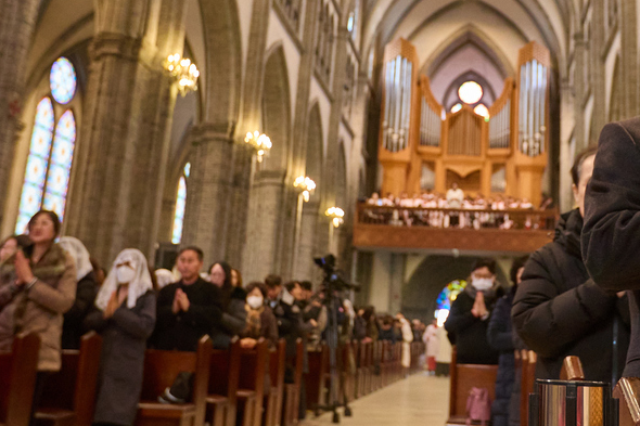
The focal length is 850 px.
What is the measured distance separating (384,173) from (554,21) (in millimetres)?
8643

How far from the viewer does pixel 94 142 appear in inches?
437

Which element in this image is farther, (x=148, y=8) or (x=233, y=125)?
(x=233, y=125)

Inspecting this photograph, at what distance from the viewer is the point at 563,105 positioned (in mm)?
29789

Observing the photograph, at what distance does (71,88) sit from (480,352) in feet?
50.5

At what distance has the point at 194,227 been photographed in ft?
50.7

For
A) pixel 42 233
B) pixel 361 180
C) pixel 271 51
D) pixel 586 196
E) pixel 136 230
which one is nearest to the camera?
pixel 586 196

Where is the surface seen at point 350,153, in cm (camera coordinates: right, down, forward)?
(113, -209, 2951)

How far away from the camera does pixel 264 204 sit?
1986 centimetres

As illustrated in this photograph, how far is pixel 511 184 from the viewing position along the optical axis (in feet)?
103

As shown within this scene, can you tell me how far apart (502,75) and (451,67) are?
2243mm

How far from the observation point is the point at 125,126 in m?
11.4

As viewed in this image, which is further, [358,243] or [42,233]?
[358,243]

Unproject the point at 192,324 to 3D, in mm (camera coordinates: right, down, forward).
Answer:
(-938, 838, 6847)

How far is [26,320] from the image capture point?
18.2 feet

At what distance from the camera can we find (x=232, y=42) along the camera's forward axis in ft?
52.9

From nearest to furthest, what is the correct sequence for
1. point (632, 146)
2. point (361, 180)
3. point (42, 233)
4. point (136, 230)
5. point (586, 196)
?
point (632, 146), point (586, 196), point (42, 233), point (136, 230), point (361, 180)

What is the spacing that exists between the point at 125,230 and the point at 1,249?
5.55 meters

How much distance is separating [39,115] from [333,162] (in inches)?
351

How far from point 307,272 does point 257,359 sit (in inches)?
588

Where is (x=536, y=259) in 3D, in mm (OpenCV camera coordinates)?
(814, 177, 3120)

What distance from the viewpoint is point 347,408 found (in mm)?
11169

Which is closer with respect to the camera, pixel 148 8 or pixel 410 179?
pixel 148 8
